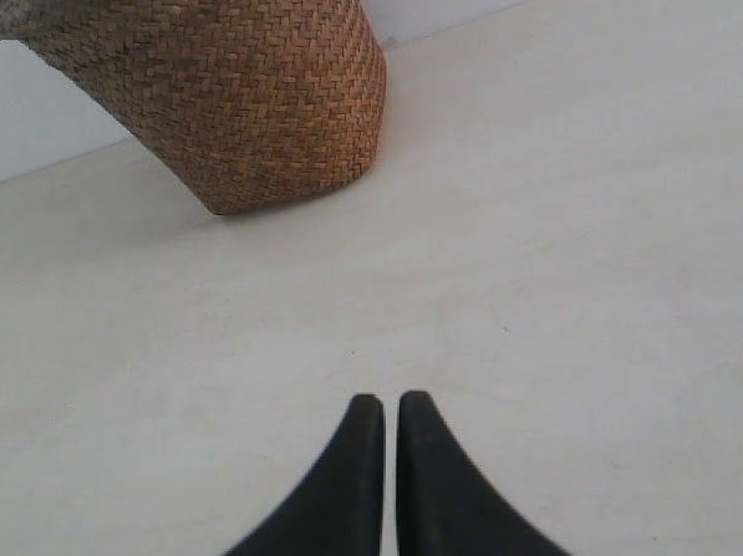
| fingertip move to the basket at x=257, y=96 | Left 9 cm, up 4 cm, forward 33 cm |
